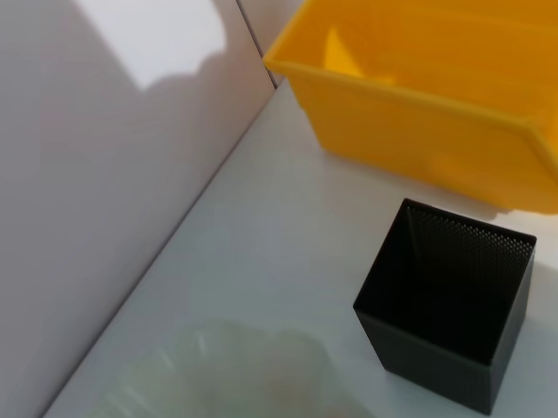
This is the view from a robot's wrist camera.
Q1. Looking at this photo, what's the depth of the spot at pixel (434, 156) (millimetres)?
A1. Looks like 398 millimetres.

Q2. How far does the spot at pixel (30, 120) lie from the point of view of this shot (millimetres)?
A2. Estimated at 349 millimetres.

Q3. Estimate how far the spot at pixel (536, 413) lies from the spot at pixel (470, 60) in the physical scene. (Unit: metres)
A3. Estimated: 0.268 metres.

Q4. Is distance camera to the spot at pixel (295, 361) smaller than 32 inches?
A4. yes

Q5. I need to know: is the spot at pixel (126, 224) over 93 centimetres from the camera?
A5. no

